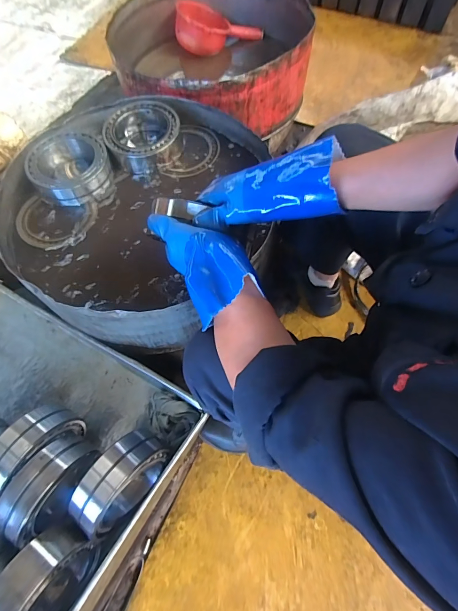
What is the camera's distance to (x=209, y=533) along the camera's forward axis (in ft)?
2.345

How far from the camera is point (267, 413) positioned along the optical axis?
0.303 metres

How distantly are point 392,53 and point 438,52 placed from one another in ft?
0.595

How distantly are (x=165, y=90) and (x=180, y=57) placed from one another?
388 mm

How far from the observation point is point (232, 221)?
1.451ft

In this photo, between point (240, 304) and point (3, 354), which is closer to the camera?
point (240, 304)

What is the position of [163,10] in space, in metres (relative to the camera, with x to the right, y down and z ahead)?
(-0.197, -0.893, 1.021)

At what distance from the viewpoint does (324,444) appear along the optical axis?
9.41 inches

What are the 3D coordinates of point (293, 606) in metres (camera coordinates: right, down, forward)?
(0.125, 0.585, 0.656)

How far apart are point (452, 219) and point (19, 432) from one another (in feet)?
2.258

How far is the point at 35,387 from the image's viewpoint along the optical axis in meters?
0.744

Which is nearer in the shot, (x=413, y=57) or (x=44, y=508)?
(x=44, y=508)

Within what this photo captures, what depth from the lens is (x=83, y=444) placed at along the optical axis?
59.9 centimetres

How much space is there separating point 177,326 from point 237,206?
0.273 m

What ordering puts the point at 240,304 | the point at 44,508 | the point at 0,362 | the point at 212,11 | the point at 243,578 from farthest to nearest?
the point at 212,11 > the point at 0,362 > the point at 243,578 > the point at 44,508 > the point at 240,304

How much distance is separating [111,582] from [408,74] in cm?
180.1

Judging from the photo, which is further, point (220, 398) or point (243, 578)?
point (243, 578)

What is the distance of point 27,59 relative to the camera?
148.5cm

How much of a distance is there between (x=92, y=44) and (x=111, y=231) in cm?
123.6

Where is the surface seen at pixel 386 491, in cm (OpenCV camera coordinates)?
(8.9, 10.5, 19.0)

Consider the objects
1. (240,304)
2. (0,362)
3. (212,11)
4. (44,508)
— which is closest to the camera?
(240,304)

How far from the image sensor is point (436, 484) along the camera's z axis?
0.167 meters

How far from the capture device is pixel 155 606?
657mm
